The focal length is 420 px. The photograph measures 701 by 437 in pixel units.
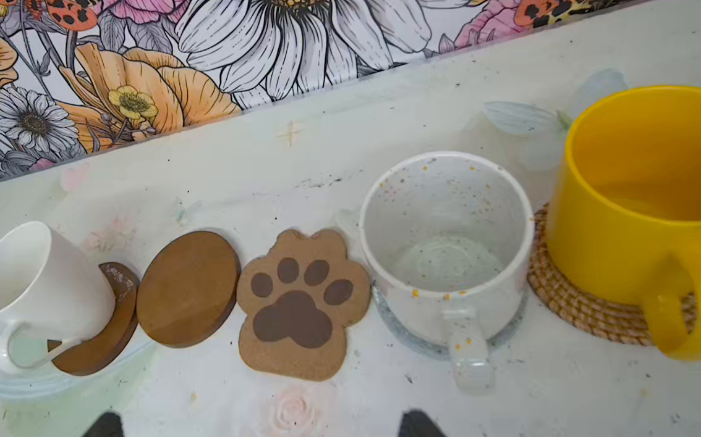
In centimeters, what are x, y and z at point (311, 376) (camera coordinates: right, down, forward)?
(-3.3, 11.1, 31.8)

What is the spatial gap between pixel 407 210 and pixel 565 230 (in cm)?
9.0

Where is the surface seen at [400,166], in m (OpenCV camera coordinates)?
(0.028, -0.031, 0.277)

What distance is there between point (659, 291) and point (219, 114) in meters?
0.463

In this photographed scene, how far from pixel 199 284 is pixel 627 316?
1.023ft

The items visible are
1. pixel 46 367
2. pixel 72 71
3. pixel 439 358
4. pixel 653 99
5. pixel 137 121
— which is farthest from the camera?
pixel 137 121

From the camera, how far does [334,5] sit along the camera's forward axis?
1.407 feet

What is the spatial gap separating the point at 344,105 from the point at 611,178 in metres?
0.249

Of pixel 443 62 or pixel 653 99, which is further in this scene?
pixel 443 62

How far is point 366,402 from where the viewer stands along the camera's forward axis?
0.306 metres

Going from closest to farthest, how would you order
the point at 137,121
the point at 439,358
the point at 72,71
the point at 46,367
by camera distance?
the point at 439,358 < the point at 46,367 < the point at 72,71 < the point at 137,121

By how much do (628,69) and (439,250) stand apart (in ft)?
0.733

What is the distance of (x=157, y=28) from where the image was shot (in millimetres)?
425

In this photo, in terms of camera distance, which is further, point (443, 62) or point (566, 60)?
point (443, 62)

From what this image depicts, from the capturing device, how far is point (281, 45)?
1.507 feet

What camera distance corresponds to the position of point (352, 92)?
467 mm

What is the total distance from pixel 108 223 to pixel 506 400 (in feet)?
1.415

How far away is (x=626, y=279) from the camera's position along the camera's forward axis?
26.6 centimetres

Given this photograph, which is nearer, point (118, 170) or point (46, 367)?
point (46, 367)

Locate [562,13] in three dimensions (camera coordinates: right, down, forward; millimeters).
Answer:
(205, -196, 469)

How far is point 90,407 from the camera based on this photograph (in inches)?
13.55

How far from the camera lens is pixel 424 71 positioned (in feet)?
1.498

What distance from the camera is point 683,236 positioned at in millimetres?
225
